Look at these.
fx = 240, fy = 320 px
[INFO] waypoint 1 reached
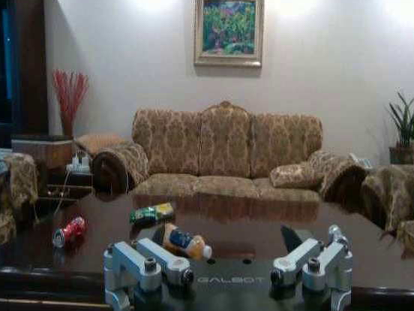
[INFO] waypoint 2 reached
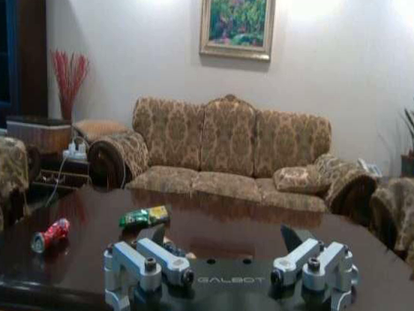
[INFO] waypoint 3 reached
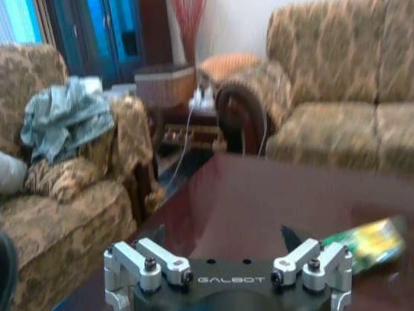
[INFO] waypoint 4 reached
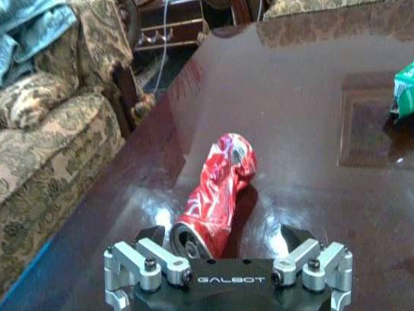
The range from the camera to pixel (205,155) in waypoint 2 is 2.49 meters.
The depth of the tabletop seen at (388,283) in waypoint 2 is 0.90 meters.
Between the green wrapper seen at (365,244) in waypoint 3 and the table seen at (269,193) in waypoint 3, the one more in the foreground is the green wrapper.
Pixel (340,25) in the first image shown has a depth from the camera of 2.71 meters.
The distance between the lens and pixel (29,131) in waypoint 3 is 1.18 meters.
